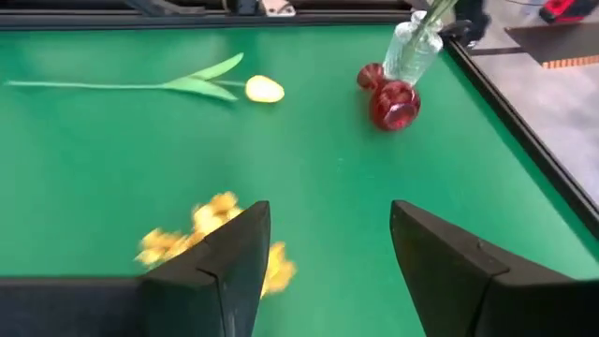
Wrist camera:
Q: The red vase @ (x=393, y=104): how far in front of the fingers, along the direction the hand points in inches? Just the number.
A: 12.2
Q: The loose yellow tulip @ (x=264, y=89): how far in front of the fingers, along the direction the hand points in inches? Just the number.
A: 13.0
Q: Before grasping the loose yellow tulip @ (x=264, y=89), what lateral and vertical alignment move is needed in inches?
A: left by 2.2, up by 0.3
Q: Does the end effector need a leftward or rightward shift to align with the red vase @ (x=393, y=104)?
A: right
